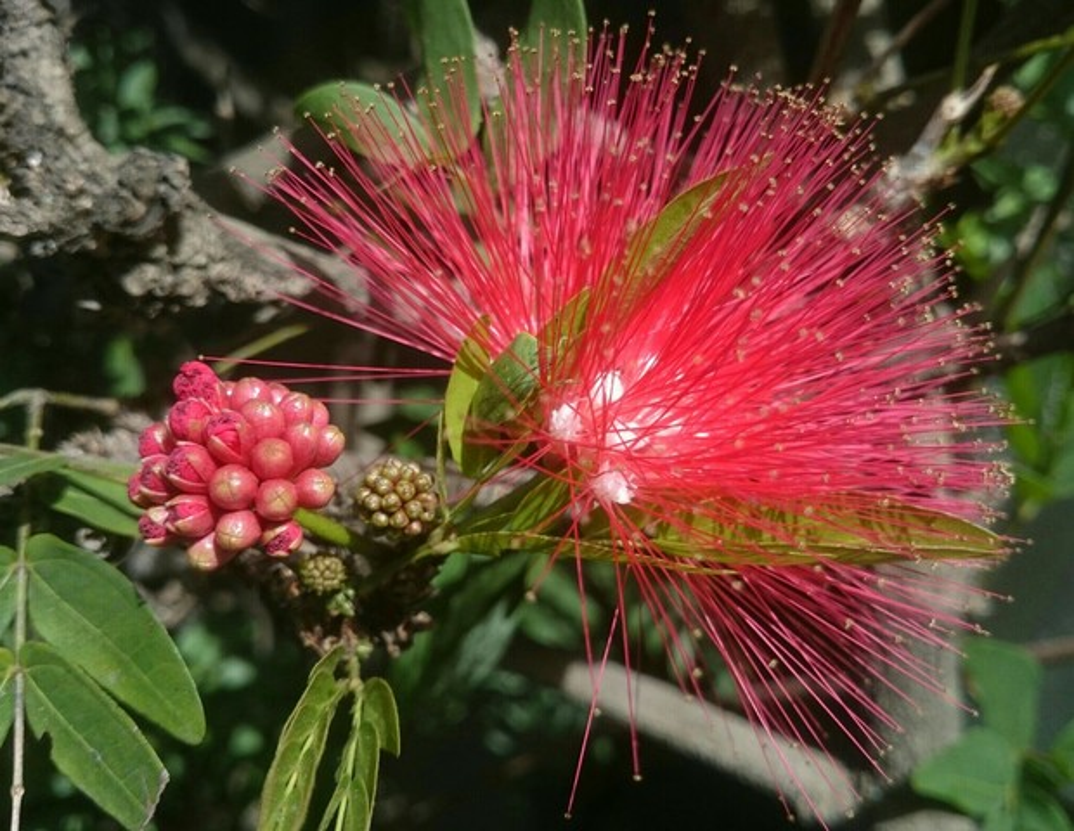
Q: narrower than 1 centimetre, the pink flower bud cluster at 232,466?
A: no
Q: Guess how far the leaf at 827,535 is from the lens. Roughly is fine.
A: I'd say 18 centimetres.
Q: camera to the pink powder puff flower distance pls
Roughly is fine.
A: Maybe 19 centimetres.
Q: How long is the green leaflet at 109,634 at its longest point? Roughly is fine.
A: Approximately 3 centimetres.
